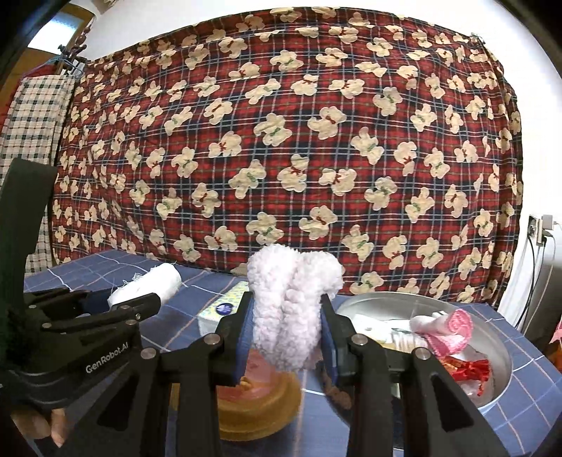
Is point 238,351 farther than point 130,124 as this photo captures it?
No

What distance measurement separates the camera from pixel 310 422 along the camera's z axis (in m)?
0.15

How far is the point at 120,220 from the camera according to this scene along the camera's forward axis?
0.53 metres

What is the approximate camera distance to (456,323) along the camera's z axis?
0.19 metres

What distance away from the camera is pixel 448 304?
28.5 cm

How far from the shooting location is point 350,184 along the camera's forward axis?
0.42 meters

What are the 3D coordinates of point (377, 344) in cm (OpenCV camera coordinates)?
(3.7, 4.0, 7.3)

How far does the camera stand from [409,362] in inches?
2.54

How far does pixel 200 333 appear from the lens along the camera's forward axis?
27.5 cm

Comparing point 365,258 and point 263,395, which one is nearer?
point 263,395

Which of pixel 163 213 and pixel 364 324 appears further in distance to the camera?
pixel 163 213

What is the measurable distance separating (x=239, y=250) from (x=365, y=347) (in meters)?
0.42

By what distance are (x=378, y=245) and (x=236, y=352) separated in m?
0.44

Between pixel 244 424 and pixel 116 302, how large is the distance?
0.443 ft

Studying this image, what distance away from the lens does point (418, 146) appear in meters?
0.38

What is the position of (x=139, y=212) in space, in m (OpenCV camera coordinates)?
(-0.383, -0.079, 0.480)

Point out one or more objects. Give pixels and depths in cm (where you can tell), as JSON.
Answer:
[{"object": "red plaid bear-print blanket", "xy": [281, 141], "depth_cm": 40.2}, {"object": "fluffy pale pink cloth", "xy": [290, 309], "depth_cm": 10.2}, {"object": "pink rolled cloth", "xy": [446, 330], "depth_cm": 19.1}, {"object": "round metal tin", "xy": [492, 383]}]

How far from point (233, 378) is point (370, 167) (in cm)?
44.3
